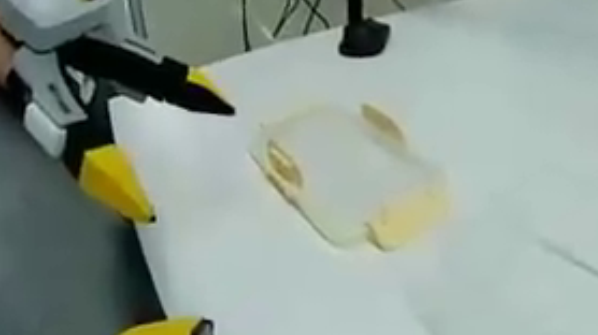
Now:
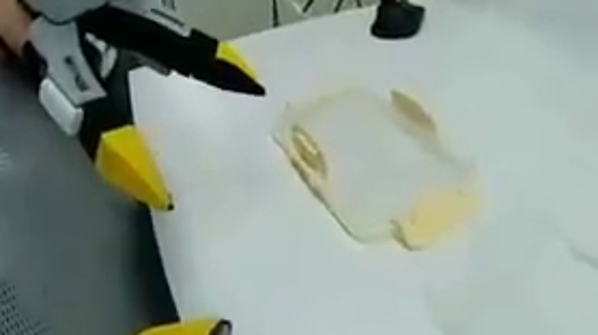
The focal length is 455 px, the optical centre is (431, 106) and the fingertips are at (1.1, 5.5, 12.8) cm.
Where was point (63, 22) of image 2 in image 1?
[45, 51]
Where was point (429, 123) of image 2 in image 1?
[396, 132]
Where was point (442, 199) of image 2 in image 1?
[412, 201]
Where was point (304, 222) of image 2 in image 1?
[281, 230]
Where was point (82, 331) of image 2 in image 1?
out of view
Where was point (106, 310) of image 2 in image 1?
[97, 321]
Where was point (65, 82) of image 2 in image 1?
[49, 106]
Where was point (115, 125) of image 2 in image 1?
[97, 144]
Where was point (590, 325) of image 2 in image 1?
[567, 314]
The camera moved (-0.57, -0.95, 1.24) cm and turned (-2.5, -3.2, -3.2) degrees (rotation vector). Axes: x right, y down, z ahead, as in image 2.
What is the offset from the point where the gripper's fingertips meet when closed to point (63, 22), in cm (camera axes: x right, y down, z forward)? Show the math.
In image 1: (45, 51)
Lens distortion: too large to triangulate
Depth by eye ≈ 19.0 cm
Right of the camera ≈ -20.6 cm
Down from the camera ≈ -4.7 cm
From the fingertips = (right, down, depth) − fingertips = (-20.6, -4.7, 19.0) − (1.1, 5.5, 12.8) = (-21.7, -10.2, 6.2) cm
Between the fingers? no
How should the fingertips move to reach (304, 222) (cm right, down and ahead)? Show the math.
In image 1: (281, 230)
Lens distortion: too large to triangulate
Depth by eye ≈ 29.5 cm
Right of the camera ≈ -8.7 cm
Down from the camera ≈ 8.0 cm
From the fingertips = (right, down, depth) − fingertips = (-8.7, 8.0, 29.5) − (1.1, 5.5, 12.8) = (-9.8, 2.5, 16.7) cm
Between the fingers? no
